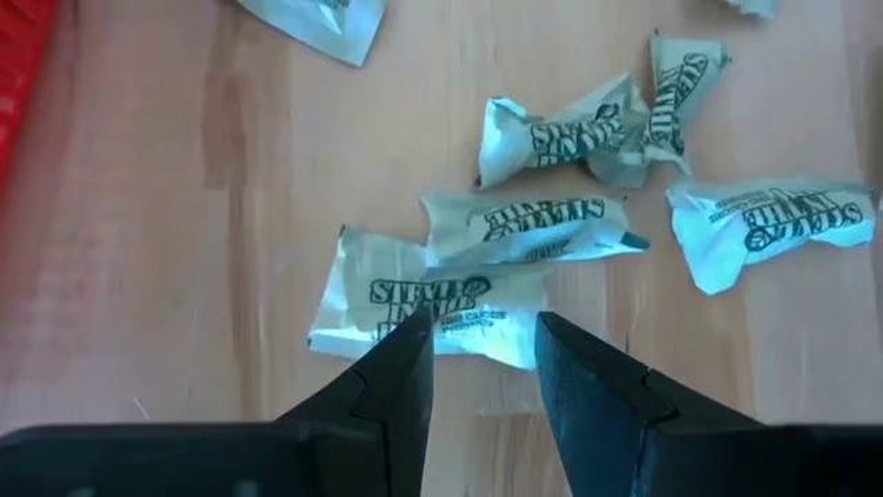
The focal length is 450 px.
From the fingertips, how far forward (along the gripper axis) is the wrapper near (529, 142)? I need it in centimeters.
approximately 2.0cm
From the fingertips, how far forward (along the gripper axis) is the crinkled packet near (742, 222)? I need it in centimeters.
approximately 2.1cm
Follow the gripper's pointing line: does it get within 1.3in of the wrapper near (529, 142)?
no
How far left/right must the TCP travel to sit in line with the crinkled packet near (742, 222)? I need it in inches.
2.8in to the right
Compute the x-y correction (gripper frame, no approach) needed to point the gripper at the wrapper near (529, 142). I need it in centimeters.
1.1cm to the right, 4.3cm up
